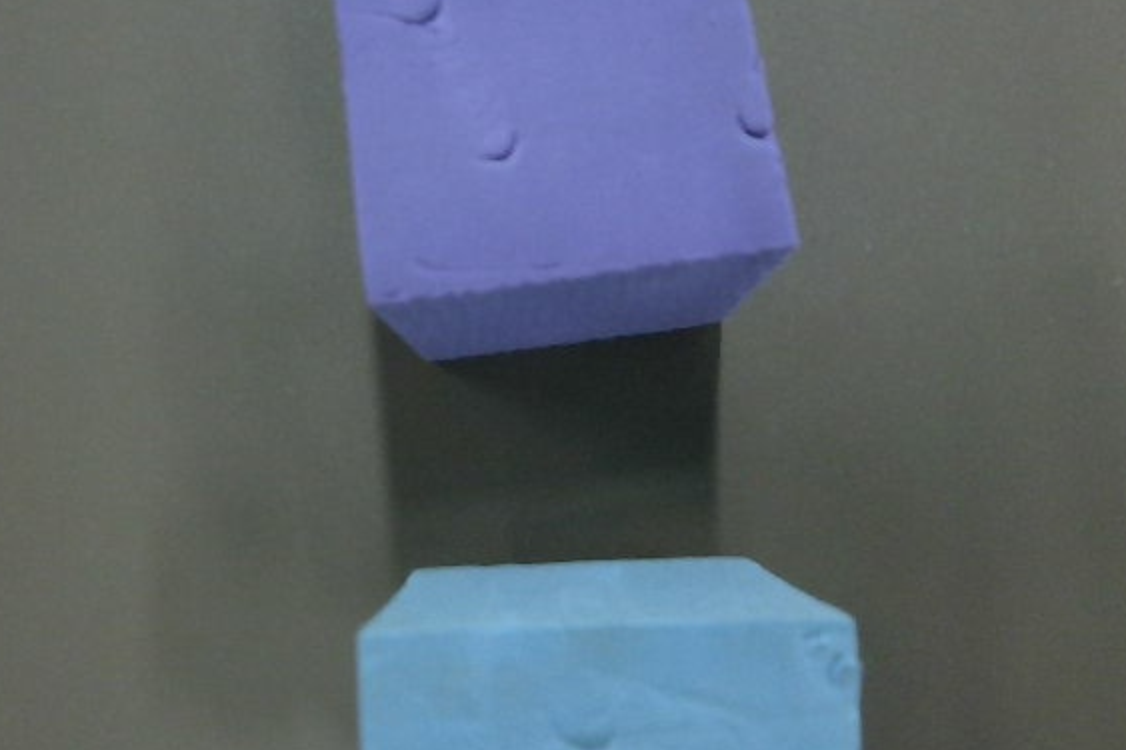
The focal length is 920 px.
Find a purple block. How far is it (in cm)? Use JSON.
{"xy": [567, 161], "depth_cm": 13.2}
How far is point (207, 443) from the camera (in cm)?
18.8
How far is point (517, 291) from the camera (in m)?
0.134
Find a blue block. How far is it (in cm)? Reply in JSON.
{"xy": [621, 675], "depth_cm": 11.3}
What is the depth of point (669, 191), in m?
0.131
